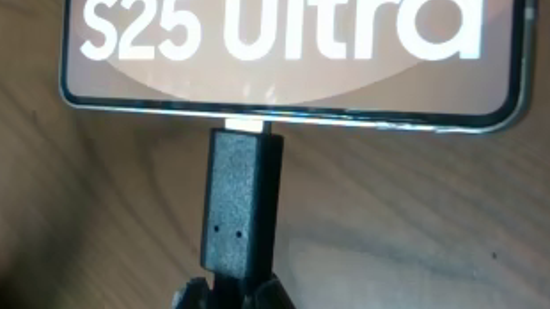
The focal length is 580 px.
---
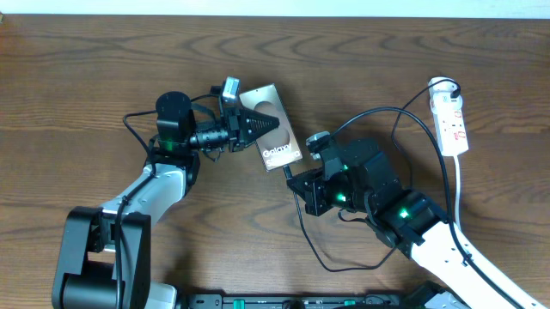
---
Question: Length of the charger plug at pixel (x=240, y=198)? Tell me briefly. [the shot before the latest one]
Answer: I'd guess 2.3 cm.

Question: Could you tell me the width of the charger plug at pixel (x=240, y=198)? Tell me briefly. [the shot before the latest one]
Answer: About 1.2 cm.

